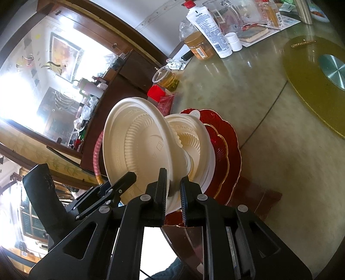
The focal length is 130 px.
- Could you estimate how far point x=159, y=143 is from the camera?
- 16.7 cm
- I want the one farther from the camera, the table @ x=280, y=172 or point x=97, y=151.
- point x=97, y=151
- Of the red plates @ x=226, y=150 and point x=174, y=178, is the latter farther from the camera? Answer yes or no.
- no
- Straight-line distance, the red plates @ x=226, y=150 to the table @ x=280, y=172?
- 10.7 cm
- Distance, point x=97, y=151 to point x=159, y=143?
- 92.5 cm
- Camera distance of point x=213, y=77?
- 33.1 cm
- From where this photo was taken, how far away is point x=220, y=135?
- 19.3 cm
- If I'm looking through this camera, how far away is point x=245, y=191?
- 17.5 cm
